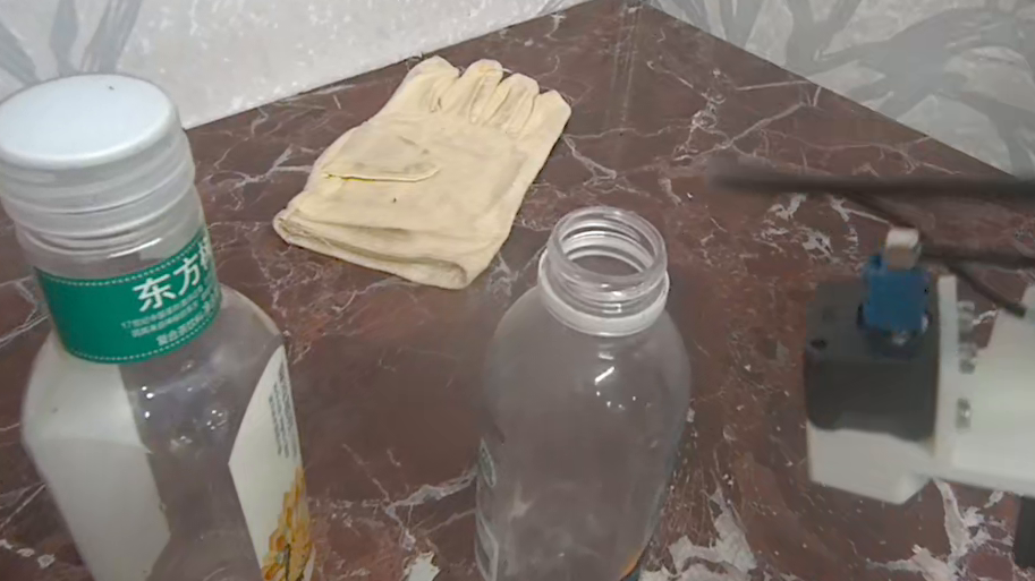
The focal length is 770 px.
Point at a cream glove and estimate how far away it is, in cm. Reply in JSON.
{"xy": [416, 187], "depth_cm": 51.4}
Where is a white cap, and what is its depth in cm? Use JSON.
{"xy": [92, 163], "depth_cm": 16.8}
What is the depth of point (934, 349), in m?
0.189
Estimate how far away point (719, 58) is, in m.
0.743
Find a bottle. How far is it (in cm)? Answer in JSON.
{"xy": [591, 376], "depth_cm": 23.5}
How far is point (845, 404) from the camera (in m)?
0.190
